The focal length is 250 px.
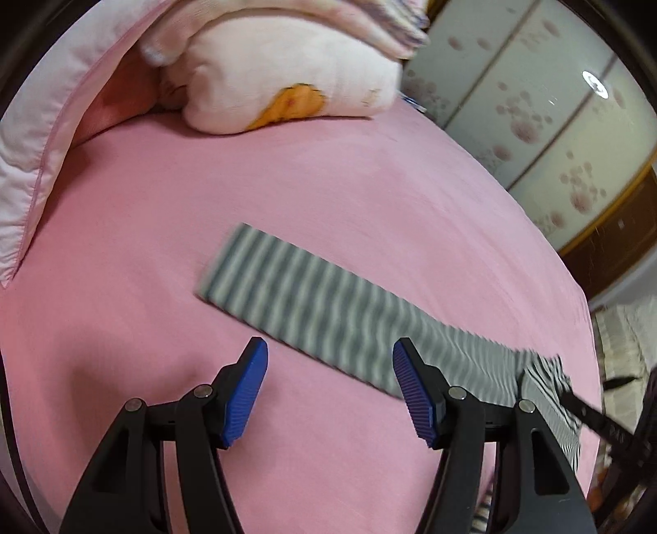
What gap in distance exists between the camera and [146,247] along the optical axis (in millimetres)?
205

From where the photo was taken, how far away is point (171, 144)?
0.944 ft

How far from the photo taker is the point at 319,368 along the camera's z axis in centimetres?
22.2

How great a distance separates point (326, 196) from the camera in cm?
36.0

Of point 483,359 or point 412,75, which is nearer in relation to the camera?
point 483,359

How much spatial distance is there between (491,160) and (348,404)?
7.036 ft

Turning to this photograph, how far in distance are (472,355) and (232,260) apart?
1.092 ft

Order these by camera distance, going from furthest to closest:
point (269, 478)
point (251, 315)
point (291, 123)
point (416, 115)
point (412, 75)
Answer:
point (412, 75) → point (416, 115) → point (291, 123) → point (251, 315) → point (269, 478)

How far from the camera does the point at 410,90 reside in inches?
64.52

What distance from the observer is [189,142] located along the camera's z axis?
0.304 metres

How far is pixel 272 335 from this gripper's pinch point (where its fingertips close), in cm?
10.0

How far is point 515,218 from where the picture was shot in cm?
88.1

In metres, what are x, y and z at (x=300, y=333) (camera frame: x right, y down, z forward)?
(-0.025, 0.050, 0.228)

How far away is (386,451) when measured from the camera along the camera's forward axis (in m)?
0.201

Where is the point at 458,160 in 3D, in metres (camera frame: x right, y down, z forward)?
(0.564, -0.512, 0.908)

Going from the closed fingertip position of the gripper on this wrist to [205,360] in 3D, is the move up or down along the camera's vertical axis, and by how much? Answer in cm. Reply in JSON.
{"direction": "down", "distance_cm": 3.3}

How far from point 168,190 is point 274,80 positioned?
0.841 feet

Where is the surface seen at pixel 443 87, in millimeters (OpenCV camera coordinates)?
(935, -1548, 1450)

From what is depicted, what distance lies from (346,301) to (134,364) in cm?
21.5

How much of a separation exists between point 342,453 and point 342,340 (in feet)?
0.362

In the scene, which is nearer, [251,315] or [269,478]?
[269,478]

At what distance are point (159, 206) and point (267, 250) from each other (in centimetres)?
14.2

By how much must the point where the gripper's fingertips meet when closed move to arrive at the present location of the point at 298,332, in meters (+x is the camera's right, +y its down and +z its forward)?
(-0.027, 0.015, 0.097)

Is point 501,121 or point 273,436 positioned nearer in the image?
point 273,436

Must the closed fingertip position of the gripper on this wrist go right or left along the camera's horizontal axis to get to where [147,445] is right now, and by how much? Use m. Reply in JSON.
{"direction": "left", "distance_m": 0.055}

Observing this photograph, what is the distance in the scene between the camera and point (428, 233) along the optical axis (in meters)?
0.427

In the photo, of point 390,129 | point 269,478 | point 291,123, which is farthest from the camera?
point 390,129
